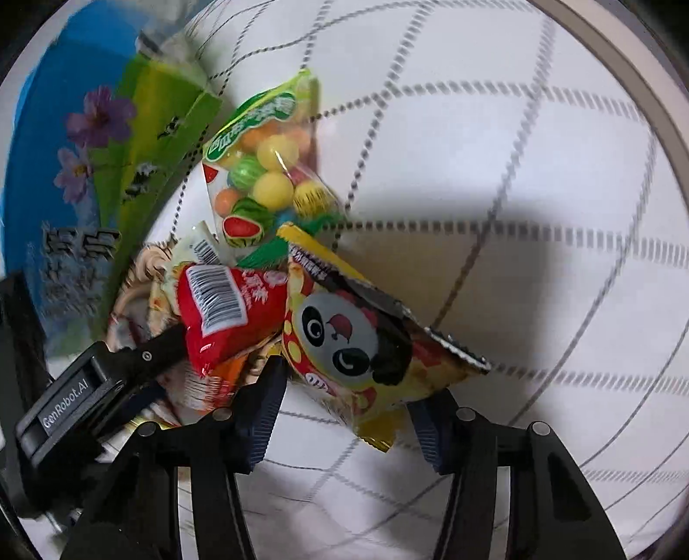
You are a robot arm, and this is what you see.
**Which is closer: the red packet seen at (227, 311), the panda packet seen at (344, 341)?**
panda packet

**What's the distance from my viewpoint to the candy bag seen at (262, 167), in cm? A rough figure will do. Just the number.**
11

**Which is the far one, the point at (353, 312) or the point at (268, 238)?**
point at (268, 238)

